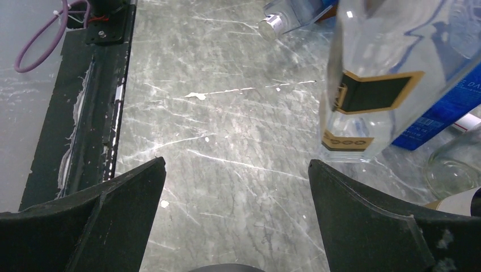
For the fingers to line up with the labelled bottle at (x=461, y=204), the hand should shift 205 mm right.
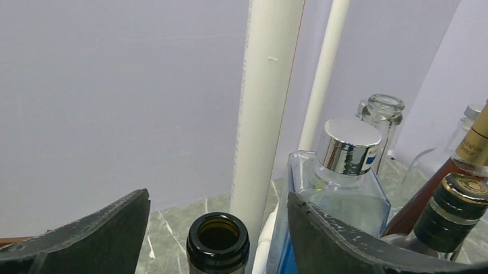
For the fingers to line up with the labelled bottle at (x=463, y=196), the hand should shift 153 mm right.
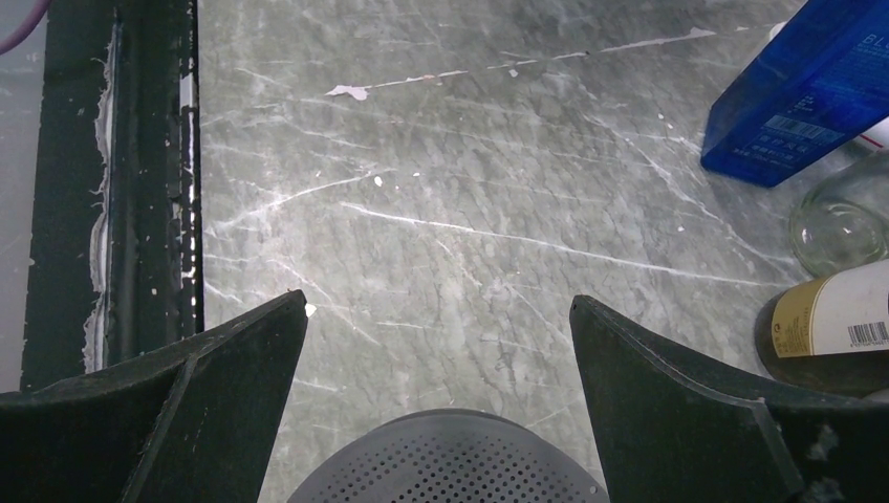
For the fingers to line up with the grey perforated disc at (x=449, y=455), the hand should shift 4 mm right.
